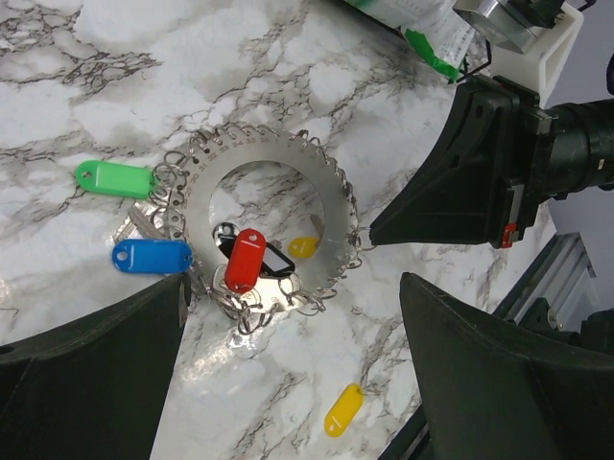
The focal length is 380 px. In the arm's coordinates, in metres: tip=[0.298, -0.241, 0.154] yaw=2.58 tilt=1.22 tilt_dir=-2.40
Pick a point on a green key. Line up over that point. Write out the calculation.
Green key: pixel (103, 177)
Where the gripper would land: (183, 305)
Error right in the image ≈ -0.060 m
Error up in the image ≈ 0.075 m
Image right, in the arm's axes = (cos(yaw), sin(yaw)) = (cos(2.58), sin(2.58)) = (-0.846, 0.533)
Image up, in the arm's axes = (-sin(yaw), cos(yaw)) = (-0.533, -0.846)
Move = error right · image right + error up · image up = -0.060 · (-0.846, 0.533) + 0.075 · (-0.533, -0.846) = (0.011, -0.095) m
New position = tip + move = (0.298, -0.241) + (0.011, -0.095) = (0.309, -0.336) m
Length of the move = √(0.011² + (-0.095)²) = 0.096 m
Lined up to begin with (within 0.02 m)? 0.096 ≥ 0.02, so no
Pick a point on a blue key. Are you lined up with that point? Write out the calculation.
Blue key: pixel (135, 256)
Where the gripper would land: (183, 305)
Error right in the image ≈ -0.036 m
Error up in the image ≈ 0.028 m
Image right, in the arm's axes = (cos(yaw), sin(yaw)) = (cos(2.58), sin(2.58)) = (-0.846, 0.533)
Image up, in the arm's axes = (-sin(yaw), cos(yaw)) = (-0.533, -0.846)
Move = error right · image right + error up · image up = -0.036 · (-0.846, 0.533) + 0.028 · (-0.533, -0.846) = (0.016, -0.043) m
New position = tip + move = (0.298, -0.241) + (0.016, -0.043) = (0.314, -0.284) m
Length of the move = √(0.016² + (-0.043)²) = 0.046 m
Lined up (within 0.02 m)? 0.046 ≥ 0.02, so no
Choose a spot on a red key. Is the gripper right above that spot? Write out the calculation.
Red key: pixel (246, 259)
Where the gripper would land: (183, 305)
Error right in the image ≈ 0.030 m
Error up in the image ≈ 0.029 m
Image right, in the arm's axes = (cos(yaw), sin(yaw)) = (cos(2.58), sin(2.58)) = (-0.846, 0.533)
Image up, in the arm's axes = (-sin(yaw), cos(yaw)) = (-0.533, -0.846)
Move = error right · image right + error up · image up = 0.030 · (-0.846, 0.533) + 0.029 · (-0.533, -0.846) = (-0.041, -0.009) m
New position = tip + move = (0.298, -0.241) + (-0.041, -0.009) = (0.257, -0.250) m
Length of the move = √((-0.041)² + (-0.009)²) = 0.042 m
Lined up (within 0.02 m)? 0.042 ≥ 0.02, so no
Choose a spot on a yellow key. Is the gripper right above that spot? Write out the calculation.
Yellow key: pixel (342, 412)
Where the gripper would land: (183, 305)
Error right in the image ≈ 0.142 m
Error up in the image ≈ -0.084 m
Image right, in the arm's axes = (cos(yaw), sin(yaw)) = (cos(2.58), sin(2.58)) = (-0.846, 0.533)
Image up, in the arm's axes = (-sin(yaw), cos(yaw)) = (-0.533, -0.846)
Move = error right · image right + error up · image up = 0.142 · (-0.846, 0.533) + (-0.084) · (-0.533, -0.846) = (-0.075, 0.147) m
New position = tip + move = (0.298, -0.241) + (-0.075, 0.147) = (0.223, -0.094) m
Length of the move = √((-0.075)² + 0.147²) = 0.165 m
Lined up (within 0.02 m)? 0.165 ≥ 0.02, so no
